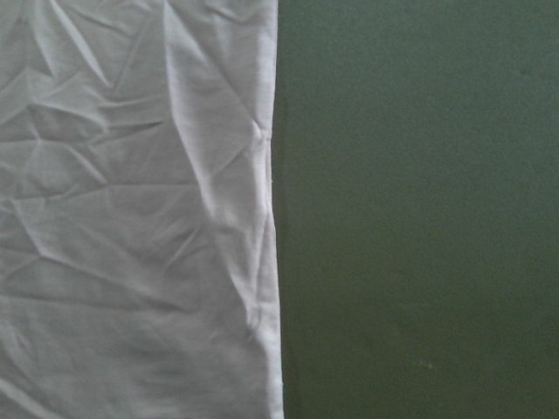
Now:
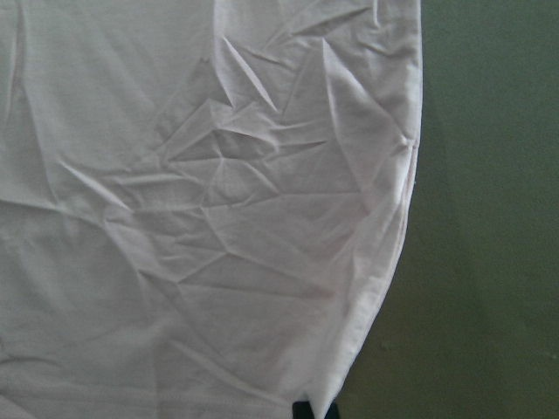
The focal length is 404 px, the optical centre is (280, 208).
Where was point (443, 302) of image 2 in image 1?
[291, 313]
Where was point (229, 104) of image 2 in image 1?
[49, 74]
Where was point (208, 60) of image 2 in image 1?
[26, 20]
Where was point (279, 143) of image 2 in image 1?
[109, 123]
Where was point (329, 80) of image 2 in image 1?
[170, 50]
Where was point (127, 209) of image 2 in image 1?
out of view
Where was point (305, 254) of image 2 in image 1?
[134, 257]
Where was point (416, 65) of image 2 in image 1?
[270, 35]
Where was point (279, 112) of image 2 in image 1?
[111, 85]
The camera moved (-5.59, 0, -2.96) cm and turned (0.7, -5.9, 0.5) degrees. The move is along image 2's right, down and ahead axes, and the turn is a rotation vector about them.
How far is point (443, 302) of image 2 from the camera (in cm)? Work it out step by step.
In image 1: (291, 313)
Lens distortion: small
Without the rotation = (291, 313) rotated by (-0.7, 5.9, -0.5) degrees = (334, 319)
Parallax in x = 334 - 443 = -109 px
Pixels from centre = 334 - 280 = 54 px
Depth = (focal length * move right - pixels from centre * move ahead) / parallax = (404 * (-5.59) - 54 * (-2.96)) / (-109) = (-2258.36 - (-159.84)) / (-109) = -2098.52 / (-109) = 19.3 cm
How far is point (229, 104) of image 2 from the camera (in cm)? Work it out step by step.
In image 1: (49, 74)
Lens distortion: small
Without the rotation = (49, 74) rotated by (-0.7, 5.9, -0.5) degrees = (101, 88)
Parallax in x = 101 - 229 = -128 px
Pixels from centre = 101 - 280 = -179 px
Depth = (focal length * move right - pixels from centre * move ahead) / parallax = (404 * (-5.59) - (-179) * (-2.96)) / (-128) = (-2258.36 - 529.84) / (-128) = -2788.2 / (-128) = 21.8 cm
